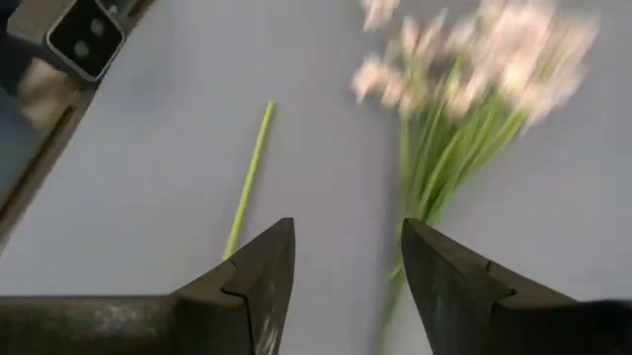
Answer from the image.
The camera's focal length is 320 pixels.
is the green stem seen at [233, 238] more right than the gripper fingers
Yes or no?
no
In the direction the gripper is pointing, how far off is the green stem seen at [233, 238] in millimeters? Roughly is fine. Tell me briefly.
About 80mm.
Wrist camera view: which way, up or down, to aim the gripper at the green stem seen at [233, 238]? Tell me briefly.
Shift down.
